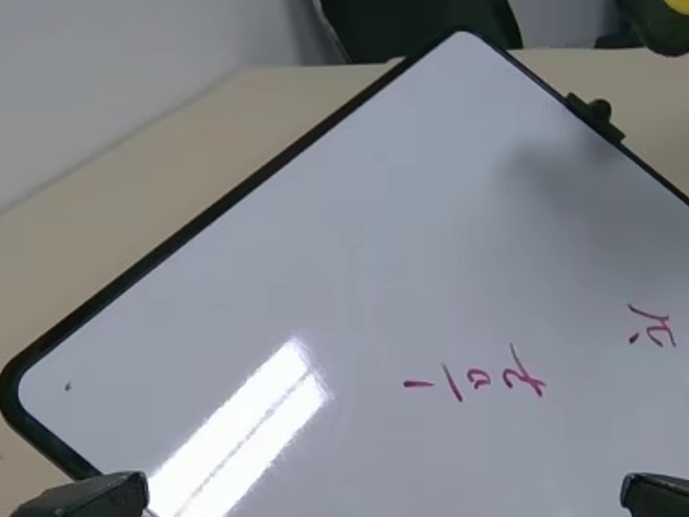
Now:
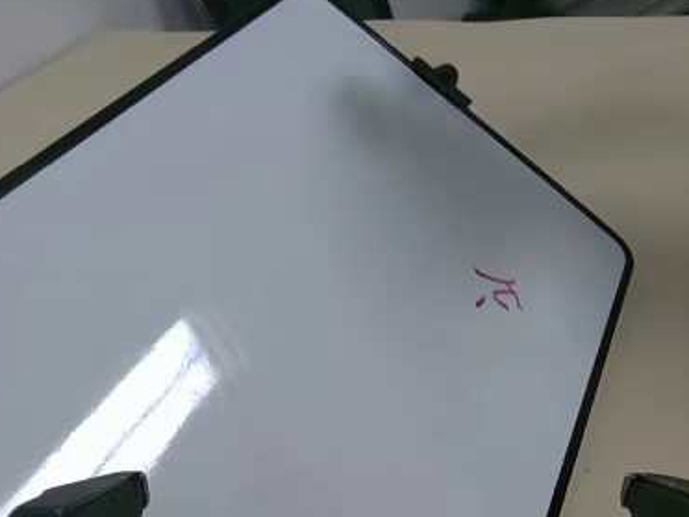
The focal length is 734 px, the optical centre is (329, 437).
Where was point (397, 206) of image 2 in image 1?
[552, 243]
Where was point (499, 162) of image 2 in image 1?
[653, 197]
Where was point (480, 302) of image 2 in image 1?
[633, 338]
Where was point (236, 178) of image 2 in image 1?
[401, 217]
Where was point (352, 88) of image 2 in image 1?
[509, 126]
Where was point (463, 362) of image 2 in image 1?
[618, 398]
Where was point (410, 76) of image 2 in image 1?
[565, 114]
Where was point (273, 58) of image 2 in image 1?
[434, 100]
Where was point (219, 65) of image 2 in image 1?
[385, 109]
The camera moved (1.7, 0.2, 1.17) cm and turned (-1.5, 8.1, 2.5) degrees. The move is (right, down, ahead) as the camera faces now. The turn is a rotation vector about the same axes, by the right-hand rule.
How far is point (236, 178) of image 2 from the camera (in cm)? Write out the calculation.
Match in image 1: (401, 217)
Lens distortion: small
Corrected for the turn = (401, 217) rotated by (1.5, -8.1, -2.5) degrees = (287, 196)
Parallax in x = 287 − 236 = 51 px
Pixels from centre = 287 − 329 = -42 px
Depth = (focal length × move right − pixels from centre × move ahead) ÷ parallax = (734 × 1.7 − (-42) × 1.17) ÷ 51 = (1247.8 − (-49.14)) ÷ 51 = 1296.94 ÷ 51 = 25.4 cm
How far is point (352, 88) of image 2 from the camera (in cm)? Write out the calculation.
Match in image 1: (509, 126)
Lens distortion: small
Corrected for the turn = (509, 126) rotated by (1.5, -8.1, -2.5) degrees = (390, 105)
Parallax in x = 390 − 352 = 38 px
Pixels from centre = 390 − 329 = 61 px
Depth = (focal length × move right − pixels from centre × move ahead) ÷ parallax = (734 × 1.7 − 61 × 1.17) ÷ 38 = (1247.8 − 71.37) ÷ 38 = 1176.43 ÷ 38 = 31.0 cm
